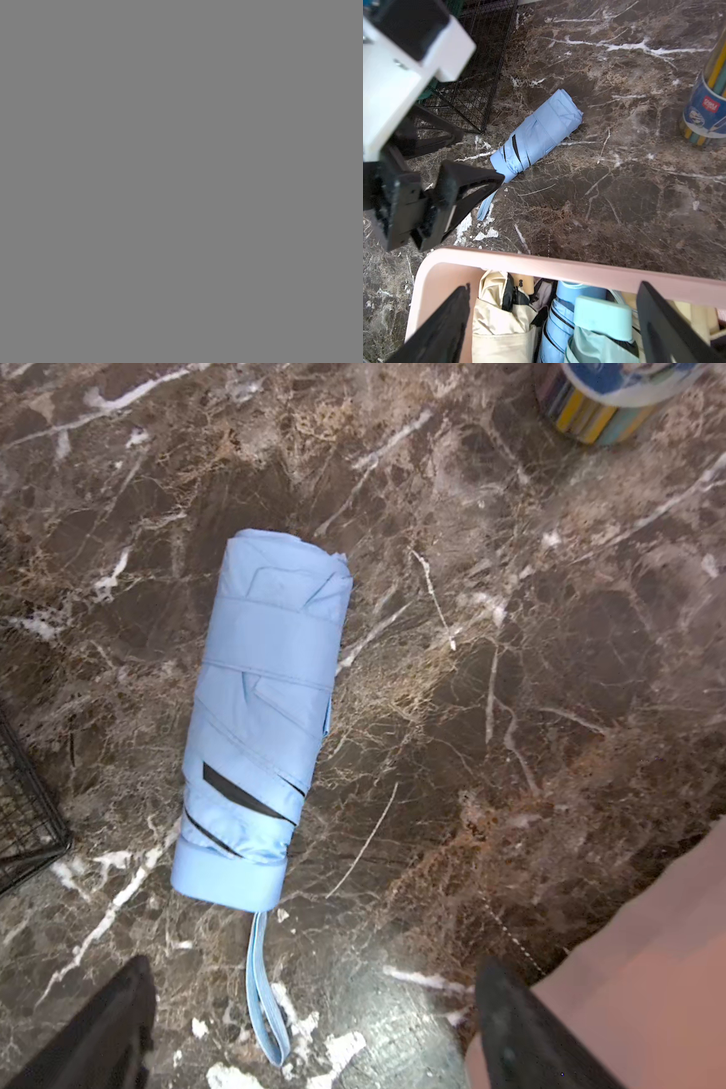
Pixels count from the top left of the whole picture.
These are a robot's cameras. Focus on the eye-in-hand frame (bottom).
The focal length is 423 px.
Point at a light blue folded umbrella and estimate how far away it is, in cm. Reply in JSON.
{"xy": [263, 714], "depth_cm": 18.2}
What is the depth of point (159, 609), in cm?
22.5
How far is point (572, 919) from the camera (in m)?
0.210
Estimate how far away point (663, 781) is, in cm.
20.8
